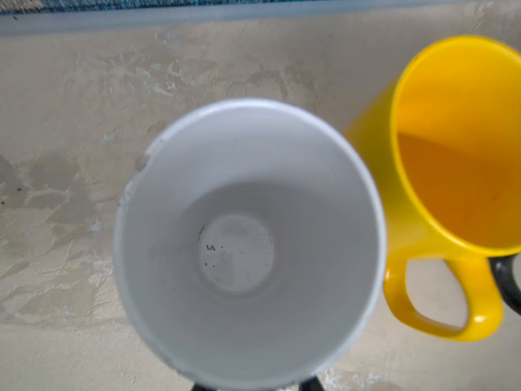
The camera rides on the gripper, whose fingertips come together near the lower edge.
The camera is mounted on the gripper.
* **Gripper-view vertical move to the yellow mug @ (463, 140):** Up.
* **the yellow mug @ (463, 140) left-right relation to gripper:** Right.
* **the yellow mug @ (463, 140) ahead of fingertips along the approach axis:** 8.2 centimeters.
